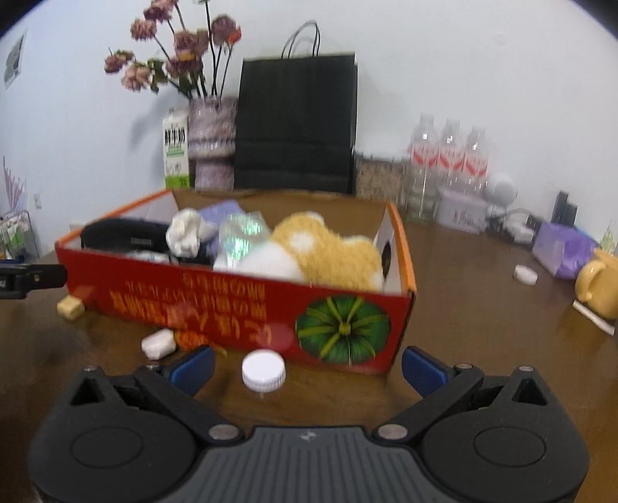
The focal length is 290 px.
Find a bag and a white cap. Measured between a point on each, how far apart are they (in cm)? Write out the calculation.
Bag: pixel (296, 124), depth ≈ 53.4 cm
White cap: pixel (264, 370), depth ≈ 18.5 cm
Offset across the image ≈ 38.1 cm
Depth offset = 53.4 - 18.5 = 34.9 cm
Total distance = √(offset across the image² + depth offset²) = √(38.1² + 34.9²) = 51.7 cm
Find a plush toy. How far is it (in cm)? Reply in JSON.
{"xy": [328, 248], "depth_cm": 22.6}
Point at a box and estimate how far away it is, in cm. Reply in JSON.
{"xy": [240, 310], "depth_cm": 18.6}
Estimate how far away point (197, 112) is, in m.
0.545
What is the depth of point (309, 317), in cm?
17.8
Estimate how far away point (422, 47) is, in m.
0.463
